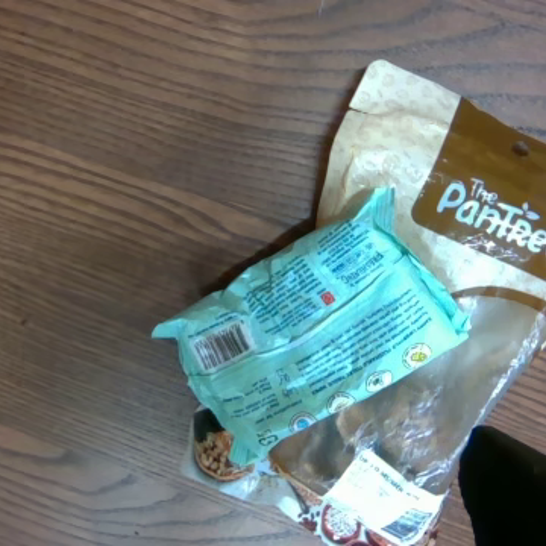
How much do the fingers need to go left or right to get in line with the teal packet at (334, 317), in cm?
right: 5.0

Along the approach vector, what's the offset from the TCP to the teal packet at (334, 317), in cm?
11.4

